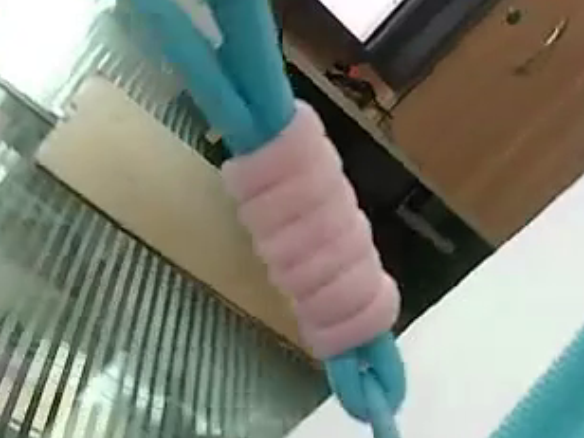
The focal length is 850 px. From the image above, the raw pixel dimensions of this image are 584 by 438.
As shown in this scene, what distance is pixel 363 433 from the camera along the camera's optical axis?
1.893 feet

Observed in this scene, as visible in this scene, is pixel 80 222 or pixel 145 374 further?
pixel 80 222

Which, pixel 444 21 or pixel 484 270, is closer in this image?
pixel 484 270

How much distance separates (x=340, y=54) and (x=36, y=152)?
0.500 meters

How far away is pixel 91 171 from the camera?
1234 millimetres

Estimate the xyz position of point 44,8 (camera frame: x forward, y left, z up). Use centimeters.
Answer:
(163.1, 46.1, 39.0)

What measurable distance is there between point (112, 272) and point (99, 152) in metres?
0.242

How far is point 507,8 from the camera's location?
4.034 ft

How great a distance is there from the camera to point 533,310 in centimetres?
52.4

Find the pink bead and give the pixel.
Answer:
[321, 237]

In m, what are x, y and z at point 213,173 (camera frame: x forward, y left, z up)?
(1.573, 0.144, 0.083)

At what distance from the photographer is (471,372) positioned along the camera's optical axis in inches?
20.86

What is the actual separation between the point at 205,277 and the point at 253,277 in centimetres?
12.4

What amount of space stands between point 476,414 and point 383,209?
4.962 feet

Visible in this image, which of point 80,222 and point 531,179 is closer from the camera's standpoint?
point 80,222

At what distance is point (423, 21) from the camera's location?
1.339 m

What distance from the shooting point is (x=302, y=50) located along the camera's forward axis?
4.141 ft

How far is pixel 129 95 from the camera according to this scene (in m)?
1.625
